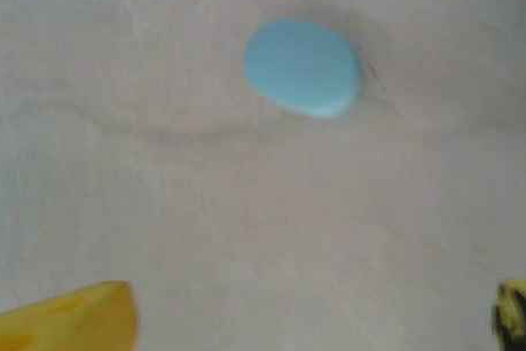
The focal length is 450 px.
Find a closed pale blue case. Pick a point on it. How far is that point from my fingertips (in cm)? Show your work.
Where the fingertips would meet: pixel (314, 304), depth ~ 9.3 cm
Closed pale blue case: pixel (303, 67), depth ~ 21.1 cm
Forward = object depth - fingertip depth = 21.1 - 9.3 = 11.8 cm
Right of the fingertips ~ -0.4 cm
Down from the fingertips ~ -6.7 cm
Straight-line distance = sqrt(forward**2 + right**2 + down**2) = sqrt(11.8**2 + (-0.4)**2 + (-6.7)**2) = 13.6 cm
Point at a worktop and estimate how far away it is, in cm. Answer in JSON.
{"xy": [118, 202], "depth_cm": 26.4}
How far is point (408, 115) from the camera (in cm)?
21.5
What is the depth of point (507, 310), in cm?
8.8
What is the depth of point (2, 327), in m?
0.071
